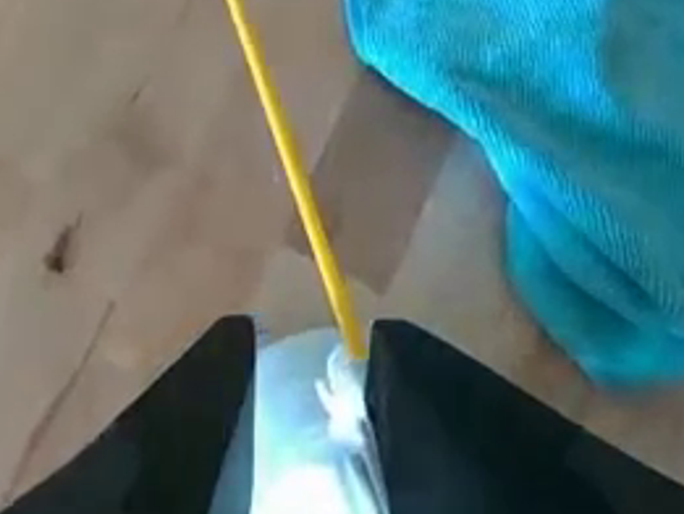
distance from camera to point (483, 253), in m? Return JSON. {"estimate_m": 0.291}
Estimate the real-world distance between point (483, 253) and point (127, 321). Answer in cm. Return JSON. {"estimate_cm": 11.9}
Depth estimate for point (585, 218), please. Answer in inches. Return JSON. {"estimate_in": 10.7}
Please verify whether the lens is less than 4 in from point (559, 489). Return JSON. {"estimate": true}
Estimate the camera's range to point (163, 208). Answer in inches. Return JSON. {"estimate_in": 10.7}
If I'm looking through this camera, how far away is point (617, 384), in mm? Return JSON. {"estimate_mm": 296}
